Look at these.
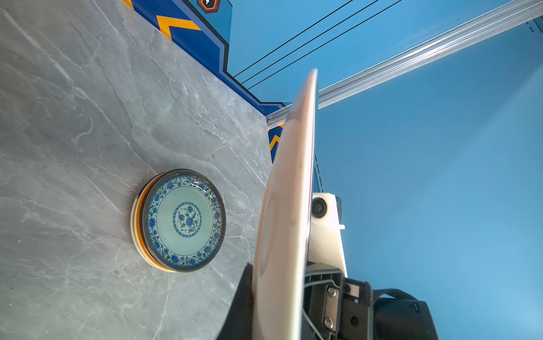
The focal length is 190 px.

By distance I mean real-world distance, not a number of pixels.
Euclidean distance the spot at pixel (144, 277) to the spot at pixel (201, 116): 31 cm
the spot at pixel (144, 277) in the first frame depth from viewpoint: 27 cm
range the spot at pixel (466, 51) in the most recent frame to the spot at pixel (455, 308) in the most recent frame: 63 cm
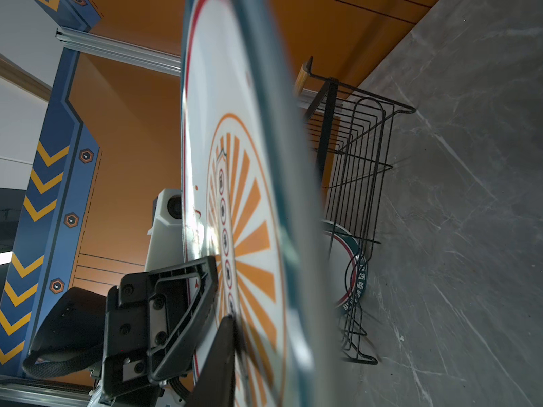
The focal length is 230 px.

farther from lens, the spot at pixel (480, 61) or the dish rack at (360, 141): the dish rack at (360, 141)
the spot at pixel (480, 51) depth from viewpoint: 29 cm
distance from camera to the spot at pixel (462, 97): 30 cm
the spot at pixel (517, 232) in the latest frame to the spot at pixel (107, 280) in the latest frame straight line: 91 cm
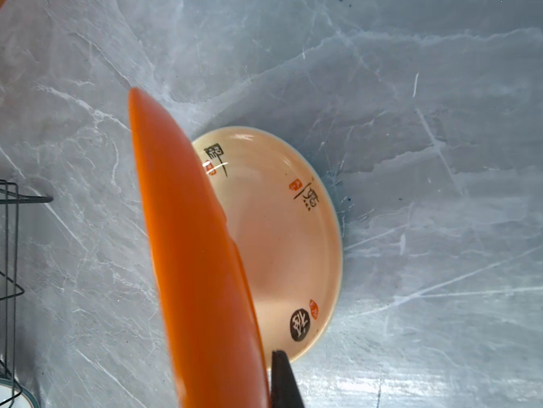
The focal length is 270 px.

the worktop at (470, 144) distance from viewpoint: 15 cm
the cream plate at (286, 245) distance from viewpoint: 18 cm
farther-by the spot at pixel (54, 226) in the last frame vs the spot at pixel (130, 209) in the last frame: 6 cm
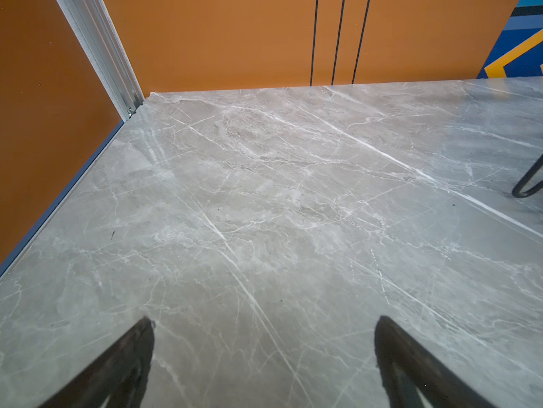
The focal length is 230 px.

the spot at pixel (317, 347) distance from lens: 15 cm
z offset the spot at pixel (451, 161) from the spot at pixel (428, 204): 4 cm
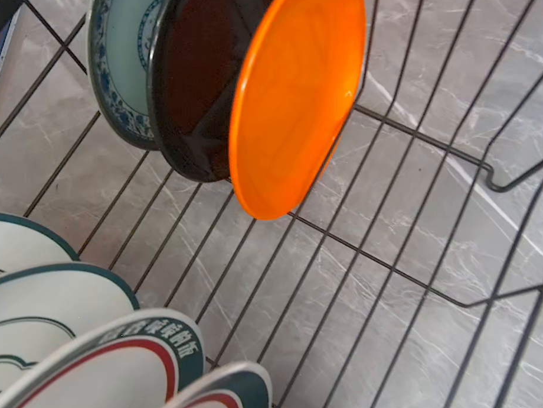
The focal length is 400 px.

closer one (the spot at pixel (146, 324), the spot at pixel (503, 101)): the spot at pixel (146, 324)
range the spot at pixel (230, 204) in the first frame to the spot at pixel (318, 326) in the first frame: 34 cm
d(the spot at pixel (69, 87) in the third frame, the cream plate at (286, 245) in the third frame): 29 cm
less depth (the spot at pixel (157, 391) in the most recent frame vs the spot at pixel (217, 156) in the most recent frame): the spot at pixel (157, 391) in the most recent frame
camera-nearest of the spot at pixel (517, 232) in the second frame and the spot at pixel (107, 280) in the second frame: the spot at pixel (517, 232) in the second frame
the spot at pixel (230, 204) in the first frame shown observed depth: 47 cm
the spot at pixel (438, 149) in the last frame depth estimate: 33 cm
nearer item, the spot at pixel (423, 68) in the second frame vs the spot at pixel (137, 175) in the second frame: the spot at pixel (423, 68) in the second frame
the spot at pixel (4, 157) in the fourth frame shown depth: 24 cm
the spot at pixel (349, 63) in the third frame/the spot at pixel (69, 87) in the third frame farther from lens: the spot at pixel (69, 87) in the third frame
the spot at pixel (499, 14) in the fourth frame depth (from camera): 34 cm
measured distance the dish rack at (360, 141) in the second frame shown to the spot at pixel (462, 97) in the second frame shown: 27 cm
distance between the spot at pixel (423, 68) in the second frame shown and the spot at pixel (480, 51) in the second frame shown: 10 cm
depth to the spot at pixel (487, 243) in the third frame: 14 cm
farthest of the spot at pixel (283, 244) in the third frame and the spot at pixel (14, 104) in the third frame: the spot at pixel (14, 104) in the third frame
